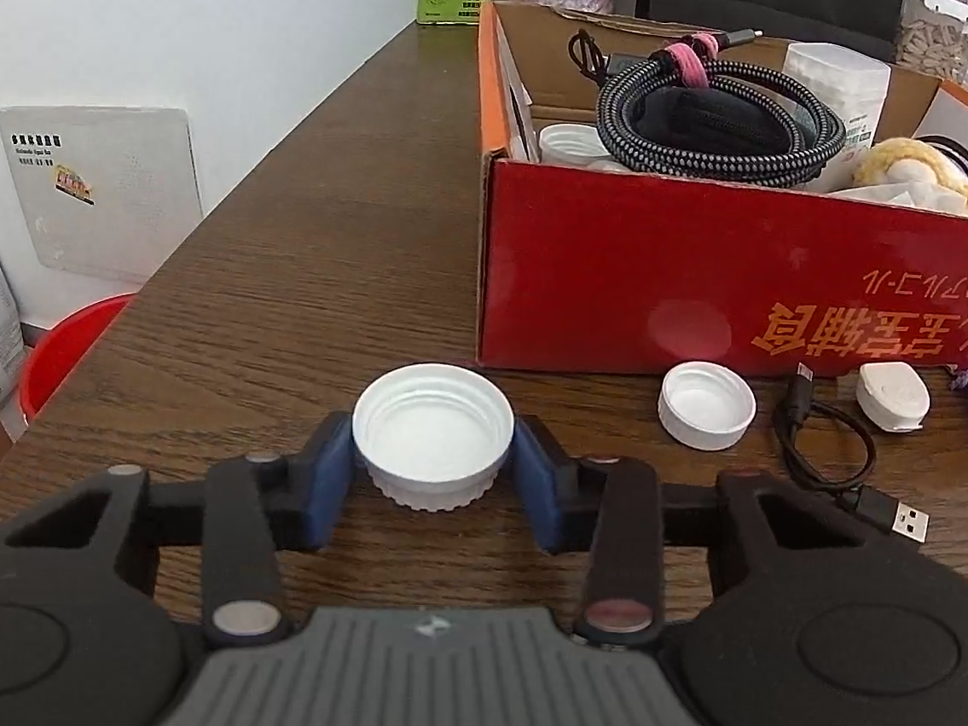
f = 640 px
The actual distance between the cardboard box @ x=599, y=271 and the wide white cap @ x=432, y=429 is close to 64 mm.
The range from the camera to the cardboard box @ x=599, y=271 is 171 mm.
The span of the wide white cap @ x=432, y=429 from edge to edge is 35 mm.
From the lens, the wide white cap @ x=432, y=429 is about 147 mm away.
